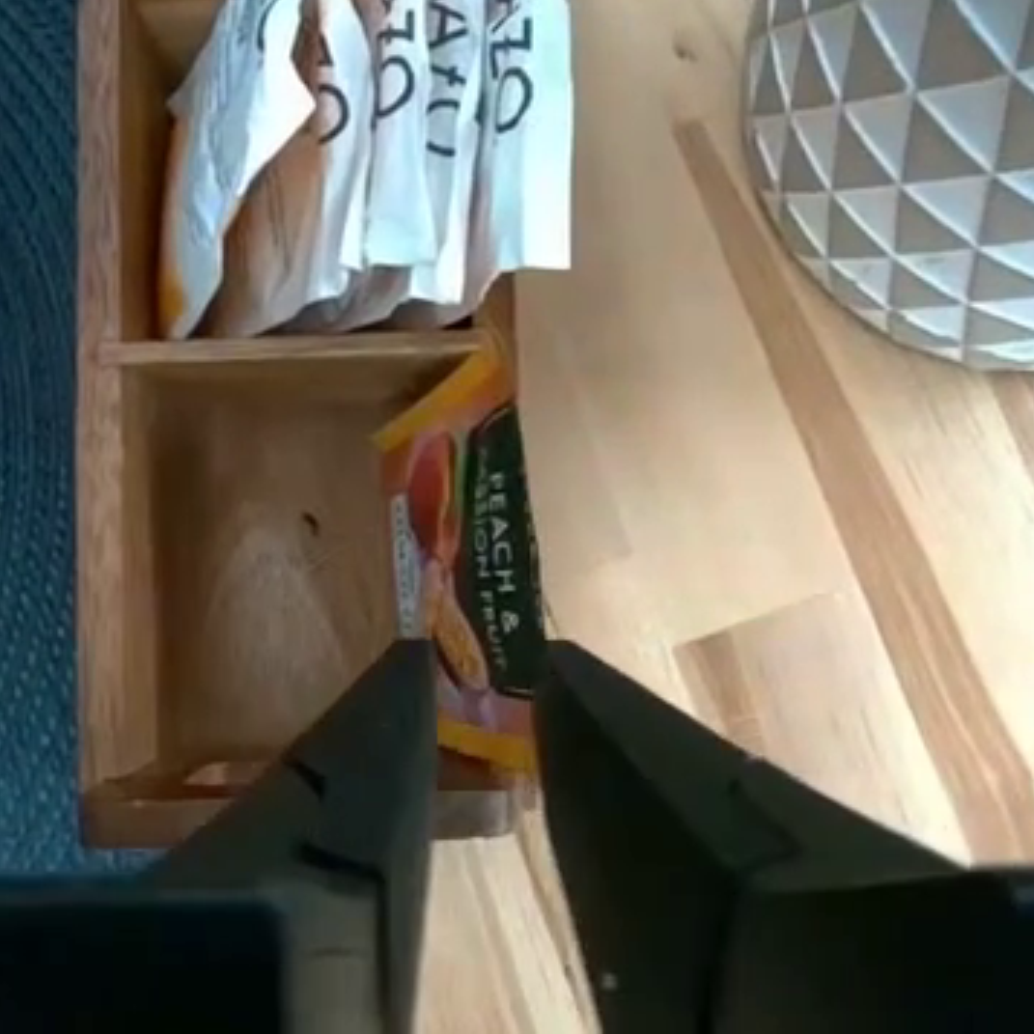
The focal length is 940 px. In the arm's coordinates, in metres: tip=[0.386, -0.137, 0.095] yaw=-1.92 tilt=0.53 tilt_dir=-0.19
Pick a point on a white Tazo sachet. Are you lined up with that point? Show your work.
White Tazo sachet: pixel (265, 102)
Spot straight below the gripper: (494, 672)
Offset right in the image ≈ -0.035 m
Offset up in the image ≈ 0.087 m
Image right, in the arm's axes = (cos(yaw), sin(yaw)) = (cos(-1.92), sin(-1.92)) = (-0.342, -0.940)
Image up, in the arm's axes = (-sin(yaw), cos(yaw)) = (0.940, -0.342)
Move = offset right * image right + offset up * image up = -0.035 * (-0.342, -0.940) + 0.087 * (0.940, -0.342) = (0.094, 0.003) m
Goal = tip + move = (0.386, -0.137) + (0.094, 0.003) = (0.480, -0.134) m
Distance to move = sqrt(0.094^2 + 0.003^2) = 0.094 m
Lined up (within 0.02 m)? 0.094 >= 0.02, so no
